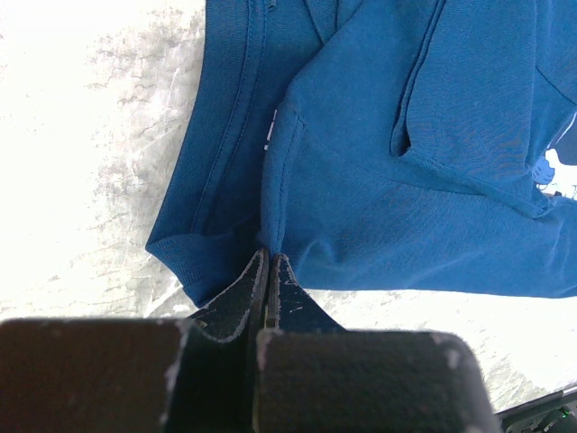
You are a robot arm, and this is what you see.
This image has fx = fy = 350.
For the spot at pixel (474, 130) versus the spot at pixel (566, 229), closer to the camera is the spot at pixel (474, 130).
For the spot at pixel (260, 203) versus the spot at pixel (131, 149), closer to the camera is the spot at pixel (131, 149).
The distance between the lens and the spot at pixel (344, 115) is 185 mm.
The camera is separated from the spot at pixel (425, 28) by 184 mm.
In the real scene, the spot at pixel (243, 238) and the spot at pixel (425, 28) are separated by 146 mm, point to point.
The camera sees the spot at pixel (243, 238) at a depth of 181 mm.
The direct distance between the spot at pixel (474, 130) and the spot at pixel (131, 149) works out to 190 mm.
Between the spot at pixel (344, 115) and the spot at pixel (260, 203), the distance is 64 mm.
